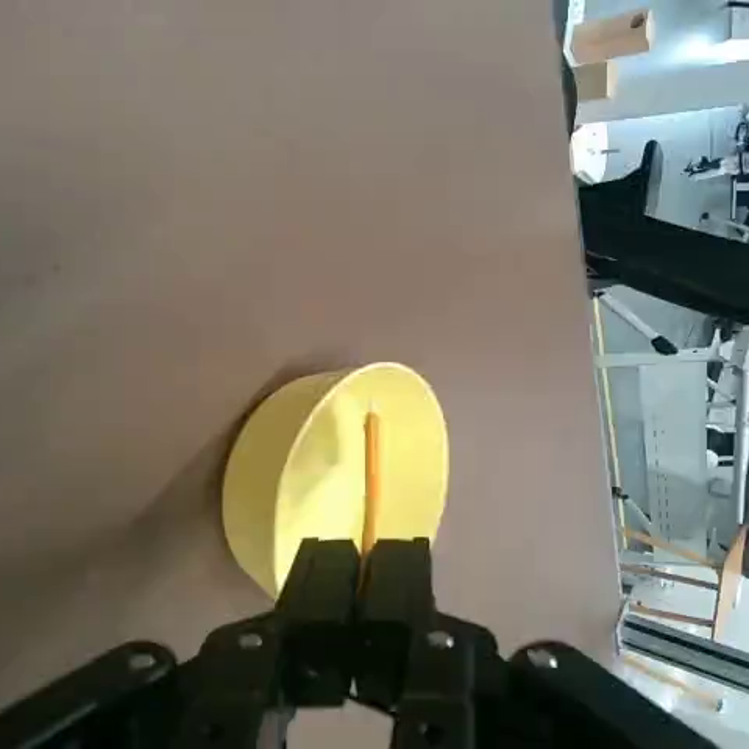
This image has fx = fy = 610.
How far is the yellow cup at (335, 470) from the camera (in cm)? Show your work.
True size ≈ 11.4 cm
Endpoints: (220, 512), (447, 431)
Size in the image = √((447 - 220)² + (512 - 431)²) = 241 px
Distance from the camera = focal length · true size / size in the image = 610 · 11.4 / 241 = 28.9 cm
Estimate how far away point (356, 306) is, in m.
0.306
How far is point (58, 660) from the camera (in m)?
0.201
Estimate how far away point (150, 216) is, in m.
0.210
